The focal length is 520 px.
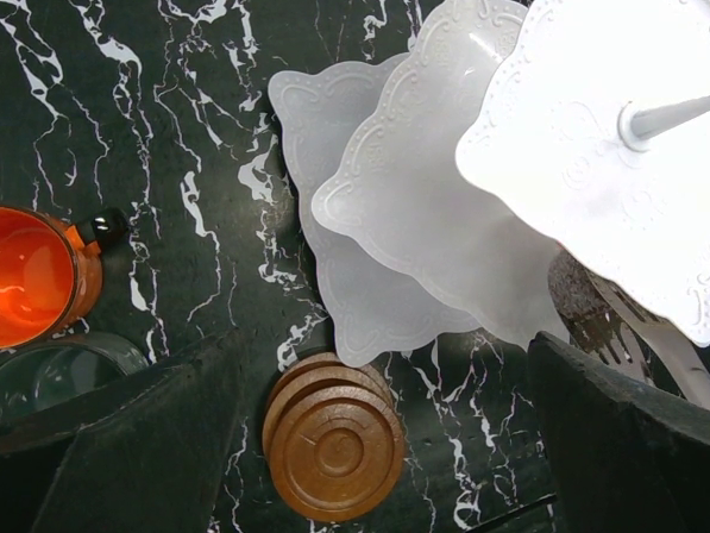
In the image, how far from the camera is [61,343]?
0.319 metres

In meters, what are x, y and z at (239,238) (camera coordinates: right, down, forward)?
(-0.093, -0.023, 0.428)

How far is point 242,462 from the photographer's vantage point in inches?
16.80

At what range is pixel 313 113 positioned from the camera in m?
0.431

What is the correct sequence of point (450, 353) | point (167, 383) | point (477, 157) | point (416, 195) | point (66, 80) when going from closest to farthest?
1. point (167, 383)
2. point (477, 157)
3. point (416, 195)
4. point (66, 80)
5. point (450, 353)

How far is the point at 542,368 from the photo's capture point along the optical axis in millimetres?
129

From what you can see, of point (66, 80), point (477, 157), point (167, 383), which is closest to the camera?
point (167, 383)

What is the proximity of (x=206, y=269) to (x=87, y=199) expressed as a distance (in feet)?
0.331

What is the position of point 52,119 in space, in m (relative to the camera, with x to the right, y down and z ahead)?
(-0.224, -0.109, 0.399)

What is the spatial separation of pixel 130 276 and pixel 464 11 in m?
0.309

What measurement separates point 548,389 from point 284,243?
1.095 feet

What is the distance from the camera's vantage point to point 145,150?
0.413 m

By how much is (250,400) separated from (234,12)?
1.045 ft

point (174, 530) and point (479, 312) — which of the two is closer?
point (174, 530)

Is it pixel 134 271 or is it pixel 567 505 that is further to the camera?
pixel 134 271

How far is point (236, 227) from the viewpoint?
428mm

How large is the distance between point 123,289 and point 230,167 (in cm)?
12.7

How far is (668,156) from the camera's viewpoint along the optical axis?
221mm

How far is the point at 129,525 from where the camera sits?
8.7 cm

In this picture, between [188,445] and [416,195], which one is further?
[416,195]

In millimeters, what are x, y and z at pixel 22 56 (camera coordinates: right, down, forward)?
(-244, -154, 395)

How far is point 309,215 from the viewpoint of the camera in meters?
0.423
